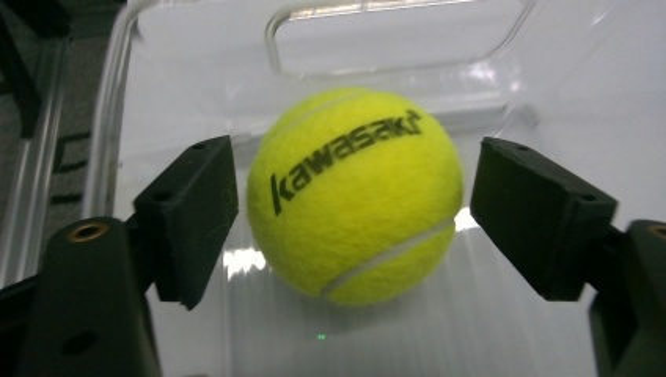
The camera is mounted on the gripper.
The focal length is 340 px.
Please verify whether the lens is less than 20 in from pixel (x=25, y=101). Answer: no
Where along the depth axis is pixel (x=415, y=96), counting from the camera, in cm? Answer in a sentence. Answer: The camera sees pixel (x=415, y=96) at a depth of 16.5 cm.
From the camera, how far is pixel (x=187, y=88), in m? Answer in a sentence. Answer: Measured from the camera, pixel (x=187, y=88) is 0.166 m away.
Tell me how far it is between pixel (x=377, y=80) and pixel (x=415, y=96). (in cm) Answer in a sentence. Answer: Pixel (x=377, y=80) and pixel (x=415, y=96) are 2.0 cm apart.
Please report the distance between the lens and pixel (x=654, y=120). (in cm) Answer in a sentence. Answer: Pixel (x=654, y=120) is at a depth of 16.0 cm.
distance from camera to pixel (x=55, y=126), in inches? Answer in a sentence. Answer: The z-distance from the camera to pixel (x=55, y=126) is 38.0 in.
